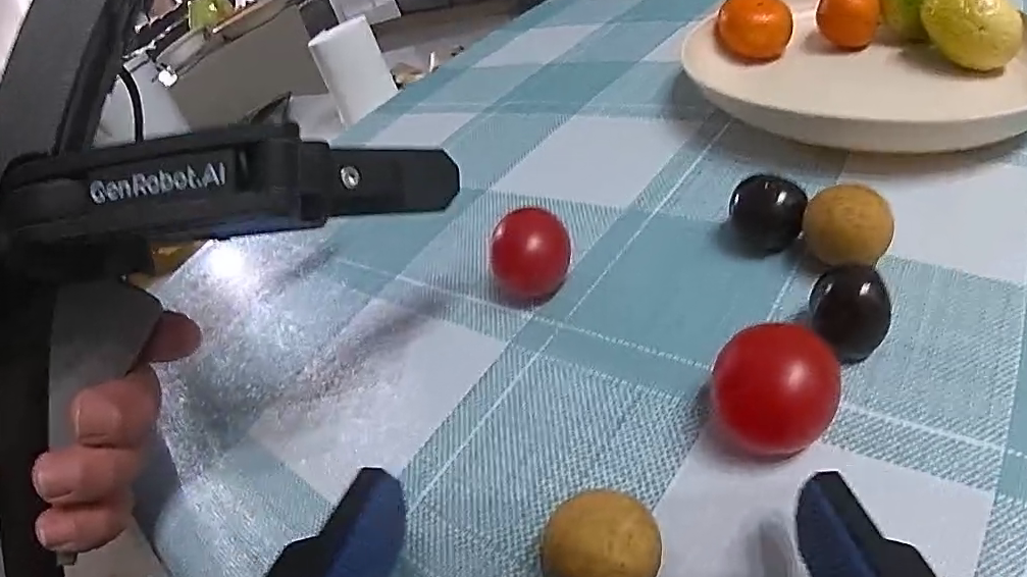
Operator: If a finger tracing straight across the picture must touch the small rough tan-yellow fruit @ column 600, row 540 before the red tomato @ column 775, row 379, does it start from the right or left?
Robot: left
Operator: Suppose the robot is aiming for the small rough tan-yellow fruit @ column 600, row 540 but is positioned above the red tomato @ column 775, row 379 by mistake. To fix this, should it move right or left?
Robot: left
